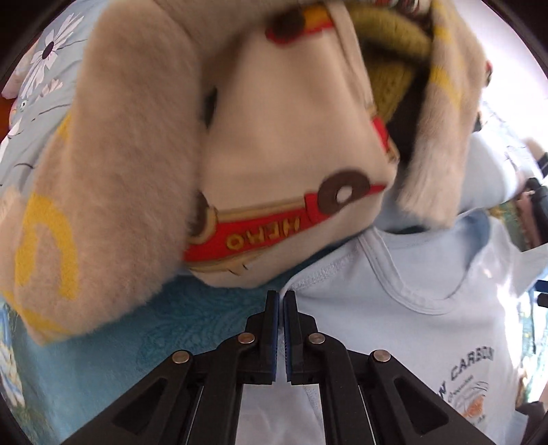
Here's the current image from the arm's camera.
- Measure how much further back the neckline @ [404, 274] is relative to point [176, 406]. [cm] Roughly is fine. Return JSON.
- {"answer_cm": 9}
- Who's closer to the camera, point [369, 152] or point [262, 136]? Return JSON.
- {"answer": "point [262, 136]"}
- For point [287, 317] and point [320, 272], whose distance to the camera is larger? Return JSON.
- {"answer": "point [320, 272]"}
- Depth to point [287, 417], please. [cm] Roughly is fine. Return JSON.
- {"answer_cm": 10}
